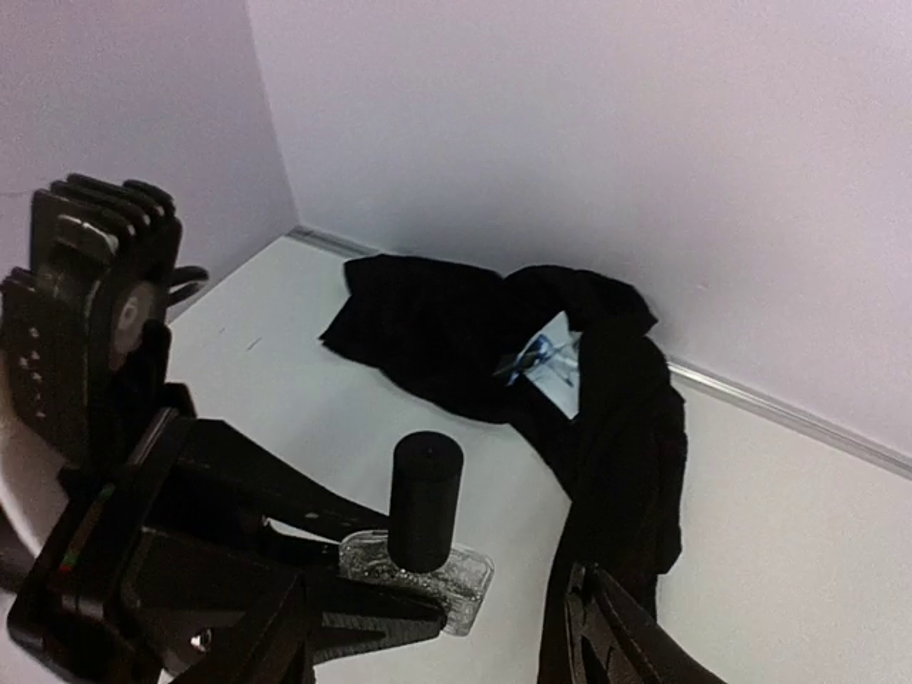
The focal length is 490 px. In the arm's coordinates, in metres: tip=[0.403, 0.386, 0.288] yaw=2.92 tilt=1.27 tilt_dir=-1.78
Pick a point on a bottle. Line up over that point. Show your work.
Bottle: at (413, 555)
Spot straight below the gripper: (459, 617)
Offset right in the image ≈ -0.010 m
Offset up in the image ≈ 0.011 m
Image right, in the arm's axes = (cos(yaw), sin(yaw)) = (cos(2.92), sin(2.92)) = (-0.976, 0.220)
Image up, in the arm's axes = (-sin(yaw), cos(yaw)) = (-0.220, -0.976)
Move = offset right × image right + offset up × image up = -0.010 × (-0.976, 0.220) + 0.011 × (-0.220, -0.976) = (0.007, -0.013) m
New position = tip + move = (0.403, 0.386) + (0.007, -0.013) = (0.410, 0.373) m
Length of the move = √(0.007² + (-0.013)²) = 0.015 m
Lined up already (within 0.02 m)? 0.015 < 0.02, so yes
